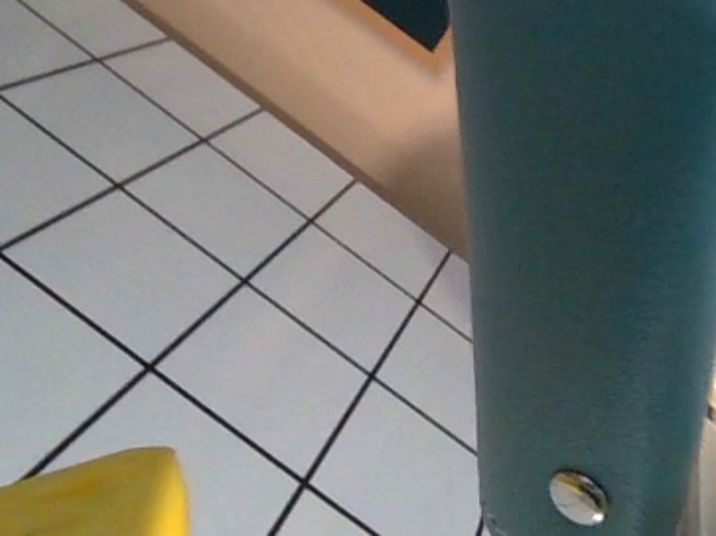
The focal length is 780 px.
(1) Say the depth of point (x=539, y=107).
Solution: I'd say 69 mm.
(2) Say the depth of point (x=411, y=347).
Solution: I'd say 542 mm.
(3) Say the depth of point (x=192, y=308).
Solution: I'd say 467 mm.
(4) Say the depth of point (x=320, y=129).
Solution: I'd say 722 mm.
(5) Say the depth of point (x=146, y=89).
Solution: I'd say 601 mm.
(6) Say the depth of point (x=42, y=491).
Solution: I'd say 85 mm.
